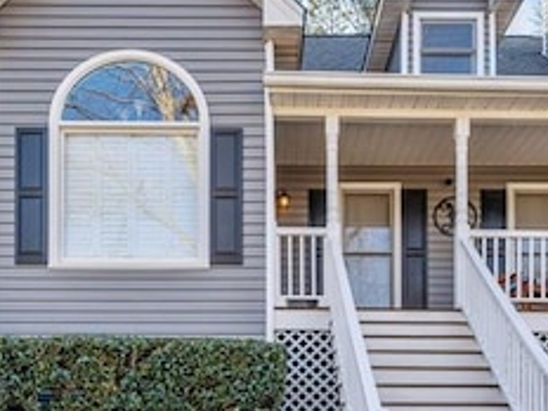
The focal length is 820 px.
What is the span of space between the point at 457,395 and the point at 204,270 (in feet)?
9.52

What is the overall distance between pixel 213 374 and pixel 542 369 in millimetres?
2947

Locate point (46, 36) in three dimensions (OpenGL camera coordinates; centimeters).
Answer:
(-237, 176, -876)

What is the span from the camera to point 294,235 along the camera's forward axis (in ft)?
29.3

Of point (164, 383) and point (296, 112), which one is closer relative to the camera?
point (164, 383)

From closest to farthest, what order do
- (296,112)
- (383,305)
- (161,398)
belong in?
1. (161,398)
2. (296,112)
3. (383,305)

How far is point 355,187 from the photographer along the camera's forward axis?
11486 millimetres

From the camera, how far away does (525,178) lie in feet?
37.2

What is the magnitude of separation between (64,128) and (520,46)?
26.7ft

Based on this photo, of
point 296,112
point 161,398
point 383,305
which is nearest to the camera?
point 161,398

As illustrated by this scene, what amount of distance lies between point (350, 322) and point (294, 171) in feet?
15.4

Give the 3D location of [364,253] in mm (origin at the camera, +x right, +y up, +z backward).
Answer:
(1300, -692, -11492)

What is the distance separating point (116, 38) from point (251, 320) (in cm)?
327

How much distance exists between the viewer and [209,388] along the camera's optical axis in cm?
749

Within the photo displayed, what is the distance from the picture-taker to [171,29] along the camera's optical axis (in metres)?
8.74

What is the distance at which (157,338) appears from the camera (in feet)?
26.3

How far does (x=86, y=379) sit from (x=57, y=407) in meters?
0.36

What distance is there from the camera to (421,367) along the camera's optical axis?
25.0ft

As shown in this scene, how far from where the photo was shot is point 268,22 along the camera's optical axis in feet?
27.7

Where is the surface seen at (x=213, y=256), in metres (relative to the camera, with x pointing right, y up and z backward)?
(-0.61, -0.53, -8.48)

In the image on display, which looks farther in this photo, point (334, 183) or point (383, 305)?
point (383, 305)

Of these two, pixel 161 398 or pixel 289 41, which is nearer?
pixel 161 398

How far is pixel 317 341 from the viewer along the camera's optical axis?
857 cm
